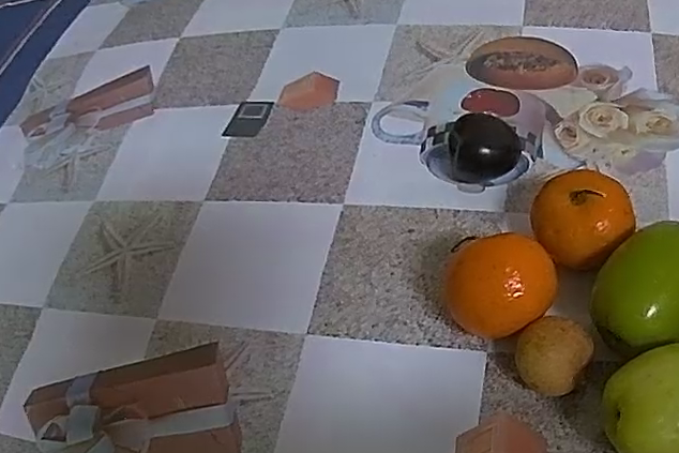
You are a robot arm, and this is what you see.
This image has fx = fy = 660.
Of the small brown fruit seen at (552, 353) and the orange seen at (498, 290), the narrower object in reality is the small brown fruit.
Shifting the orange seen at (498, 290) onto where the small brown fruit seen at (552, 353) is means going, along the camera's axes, 1.6 centimetres right, 2.0 centimetres down and 0.6 centimetres back.
